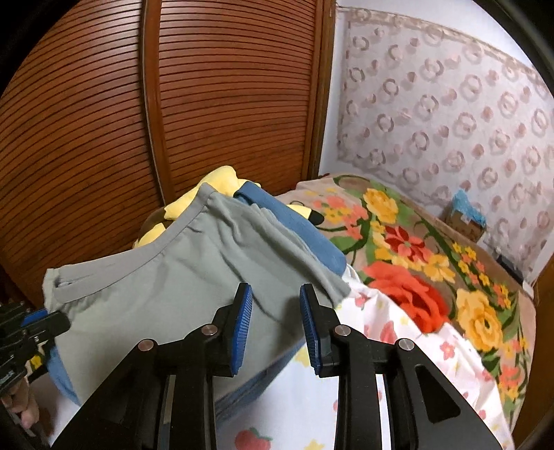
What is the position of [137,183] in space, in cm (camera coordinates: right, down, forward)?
(-42.9, -17.2, 57.5)

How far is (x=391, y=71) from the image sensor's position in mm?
1089

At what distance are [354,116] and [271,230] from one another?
1.865 meters

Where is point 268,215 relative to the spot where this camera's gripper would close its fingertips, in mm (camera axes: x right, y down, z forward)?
(-5, -54, 38)

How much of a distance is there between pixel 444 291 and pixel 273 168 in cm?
86.8

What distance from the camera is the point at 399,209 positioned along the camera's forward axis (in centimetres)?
89.2

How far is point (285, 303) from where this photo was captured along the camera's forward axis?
0.126 m

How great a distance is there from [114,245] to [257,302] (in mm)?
724

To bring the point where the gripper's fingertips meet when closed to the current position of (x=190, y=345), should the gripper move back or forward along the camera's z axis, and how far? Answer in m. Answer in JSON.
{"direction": "back", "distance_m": 0.063}

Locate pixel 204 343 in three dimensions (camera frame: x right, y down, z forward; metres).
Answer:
(-0.024, 0.038, 0.068)

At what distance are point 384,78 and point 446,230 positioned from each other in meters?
1.249

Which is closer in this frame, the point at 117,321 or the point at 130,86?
the point at 117,321

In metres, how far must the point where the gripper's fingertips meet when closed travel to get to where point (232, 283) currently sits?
0.029

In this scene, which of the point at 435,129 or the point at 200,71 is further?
the point at 435,129

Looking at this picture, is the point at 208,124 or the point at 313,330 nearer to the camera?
the point at 313,330

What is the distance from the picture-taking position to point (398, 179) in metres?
1.509

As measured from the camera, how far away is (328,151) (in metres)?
1.899

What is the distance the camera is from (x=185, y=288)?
137 millimetres

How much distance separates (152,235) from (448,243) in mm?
1102

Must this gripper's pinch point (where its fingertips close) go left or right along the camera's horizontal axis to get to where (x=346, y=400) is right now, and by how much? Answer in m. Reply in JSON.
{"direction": "right", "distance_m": 0.019}

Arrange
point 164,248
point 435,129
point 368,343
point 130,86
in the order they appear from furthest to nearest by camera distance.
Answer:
point 435,129 → point 130,86 → point 164,248 → point 368,343

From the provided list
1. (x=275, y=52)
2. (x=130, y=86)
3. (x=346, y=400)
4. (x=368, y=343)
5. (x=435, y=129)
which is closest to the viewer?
(x=346, y=400)

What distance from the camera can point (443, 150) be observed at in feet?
3.641

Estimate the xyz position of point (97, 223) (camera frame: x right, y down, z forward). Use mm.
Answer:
(-563, -46, 522)

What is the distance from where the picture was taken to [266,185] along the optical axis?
3.221 feet

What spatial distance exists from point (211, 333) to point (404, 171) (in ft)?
5.979

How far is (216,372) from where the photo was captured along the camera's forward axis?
6.4 centimetres
